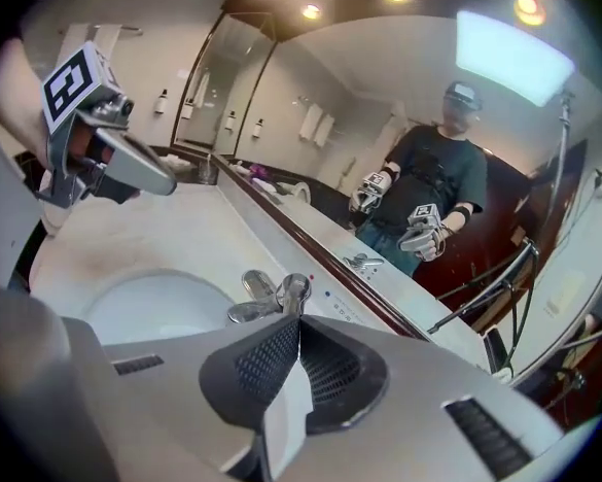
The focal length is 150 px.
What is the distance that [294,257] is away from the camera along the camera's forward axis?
38.7 centimetres

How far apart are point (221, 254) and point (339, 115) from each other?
2029 millimetres

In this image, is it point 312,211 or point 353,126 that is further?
point 353,126

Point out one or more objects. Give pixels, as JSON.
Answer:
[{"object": "faucet", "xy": [279, 294]}]

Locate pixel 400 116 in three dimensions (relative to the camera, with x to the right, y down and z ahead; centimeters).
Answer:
(110.6, -135.7, 124.5)

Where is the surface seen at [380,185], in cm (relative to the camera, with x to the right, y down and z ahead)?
(31.0, -21.3, 54.7)

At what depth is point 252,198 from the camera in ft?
1.621

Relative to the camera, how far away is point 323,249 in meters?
0.328

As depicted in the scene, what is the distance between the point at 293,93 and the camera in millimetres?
1110

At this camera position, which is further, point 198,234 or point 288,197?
point 288,197

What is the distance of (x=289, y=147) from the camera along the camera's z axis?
1.465 m

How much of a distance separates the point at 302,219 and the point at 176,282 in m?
0.637

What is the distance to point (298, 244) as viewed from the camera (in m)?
0.367

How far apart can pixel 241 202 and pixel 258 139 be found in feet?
3.417

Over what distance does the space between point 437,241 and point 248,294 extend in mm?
526

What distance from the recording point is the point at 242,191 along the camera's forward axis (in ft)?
1.775

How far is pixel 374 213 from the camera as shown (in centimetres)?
79.2

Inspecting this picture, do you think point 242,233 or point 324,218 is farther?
point 324,218
